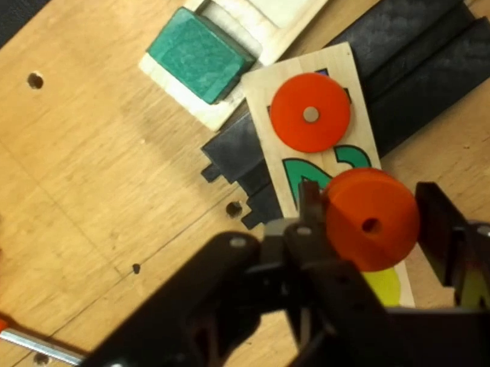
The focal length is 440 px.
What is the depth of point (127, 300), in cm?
27.0
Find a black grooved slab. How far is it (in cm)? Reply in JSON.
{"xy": [439, 77], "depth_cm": 22.1}
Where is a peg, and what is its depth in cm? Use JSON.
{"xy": [312, 113], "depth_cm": 20.3}
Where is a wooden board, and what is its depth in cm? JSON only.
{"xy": [361, 131], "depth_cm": 21.3}
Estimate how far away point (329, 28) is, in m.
0.234
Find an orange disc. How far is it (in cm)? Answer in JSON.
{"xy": [372, 201], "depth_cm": 15.5}
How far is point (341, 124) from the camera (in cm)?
20.4
